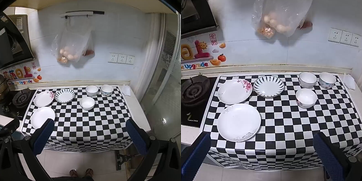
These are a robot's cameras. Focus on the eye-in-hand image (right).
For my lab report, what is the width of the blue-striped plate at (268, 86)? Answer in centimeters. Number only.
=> 17.9
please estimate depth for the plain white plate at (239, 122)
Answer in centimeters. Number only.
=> 56.6
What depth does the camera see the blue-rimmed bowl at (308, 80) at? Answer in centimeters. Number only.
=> 68.1
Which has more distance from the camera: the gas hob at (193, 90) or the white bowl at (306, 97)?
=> gas hob
